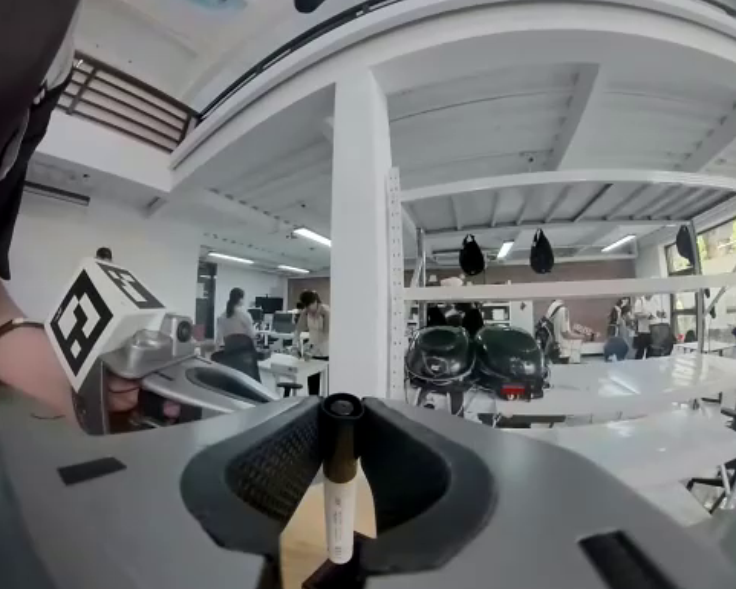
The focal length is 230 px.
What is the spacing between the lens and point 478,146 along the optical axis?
1866 mm

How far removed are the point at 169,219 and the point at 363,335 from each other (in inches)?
164.68

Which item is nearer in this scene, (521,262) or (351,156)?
(351,156)

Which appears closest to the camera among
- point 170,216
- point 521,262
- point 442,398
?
point 442,398

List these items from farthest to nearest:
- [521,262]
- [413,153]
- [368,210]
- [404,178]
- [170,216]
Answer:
[521,262] > [170,216] > [404,178] > [413,153] > [368,210]

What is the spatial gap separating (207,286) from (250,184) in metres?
3.806

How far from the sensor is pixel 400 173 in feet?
7.899

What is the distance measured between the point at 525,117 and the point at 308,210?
2970 millimetres

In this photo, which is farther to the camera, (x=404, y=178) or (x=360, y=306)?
(x=404, y=178)

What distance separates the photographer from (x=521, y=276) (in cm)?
448.8

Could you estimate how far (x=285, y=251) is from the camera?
4.834 metres

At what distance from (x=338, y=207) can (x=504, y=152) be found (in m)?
2.005

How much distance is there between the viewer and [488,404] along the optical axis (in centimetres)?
76.0

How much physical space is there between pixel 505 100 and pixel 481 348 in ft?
5.813

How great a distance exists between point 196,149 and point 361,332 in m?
2.447

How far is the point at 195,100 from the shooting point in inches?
78.75

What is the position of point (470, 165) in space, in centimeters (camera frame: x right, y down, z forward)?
(110.4, -134.3, 218.8)

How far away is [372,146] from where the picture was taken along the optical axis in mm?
913

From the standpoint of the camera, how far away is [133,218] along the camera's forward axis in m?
2.453

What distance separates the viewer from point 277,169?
2244 millimetres

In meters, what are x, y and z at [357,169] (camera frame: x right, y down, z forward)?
(-0.039, -0.545, 0.932)

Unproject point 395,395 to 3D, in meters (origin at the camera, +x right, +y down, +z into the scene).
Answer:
(0.115, 0.403, 0.888)

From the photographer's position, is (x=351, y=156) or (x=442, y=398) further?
(x=351, y=156)
